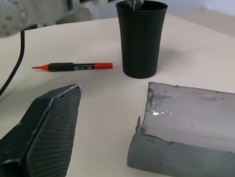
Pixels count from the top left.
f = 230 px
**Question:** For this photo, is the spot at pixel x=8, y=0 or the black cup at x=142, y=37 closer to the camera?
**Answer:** The spot at pixel x=8, y=0

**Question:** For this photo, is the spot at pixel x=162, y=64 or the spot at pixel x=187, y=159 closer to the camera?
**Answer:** The spot at pixel x=187, y=159

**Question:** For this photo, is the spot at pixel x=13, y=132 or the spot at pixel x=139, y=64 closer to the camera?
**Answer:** The spot at pixel x=13, y=132

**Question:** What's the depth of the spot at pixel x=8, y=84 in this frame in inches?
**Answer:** 14.6 inches

